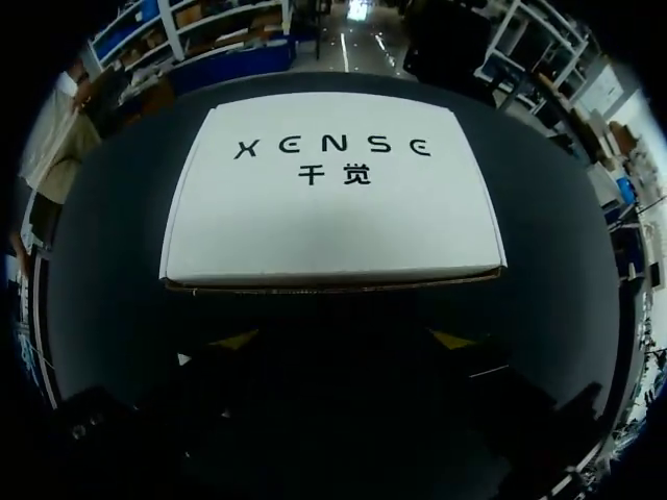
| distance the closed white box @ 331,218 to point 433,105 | 16 cm. |
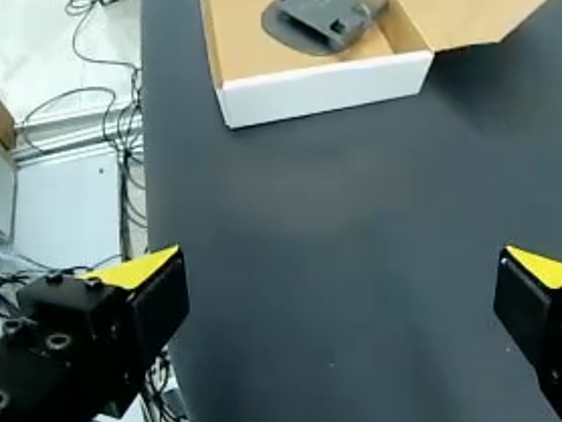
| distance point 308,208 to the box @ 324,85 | 8 cm. |
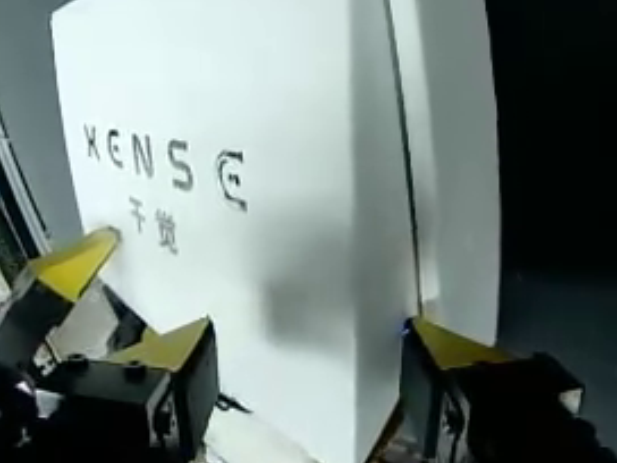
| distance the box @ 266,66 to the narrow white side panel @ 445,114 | 4 cm. |
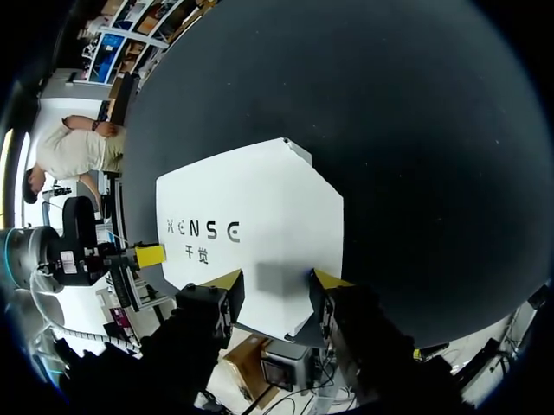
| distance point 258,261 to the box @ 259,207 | 4 cm. |
